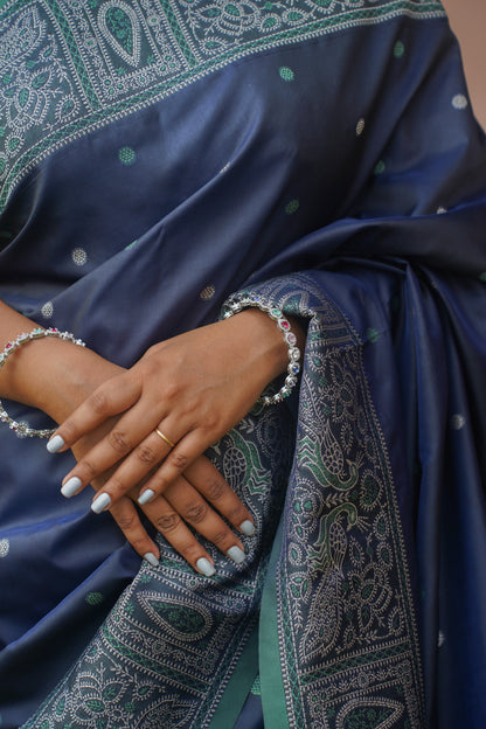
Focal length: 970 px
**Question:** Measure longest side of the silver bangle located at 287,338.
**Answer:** 6.5 cm

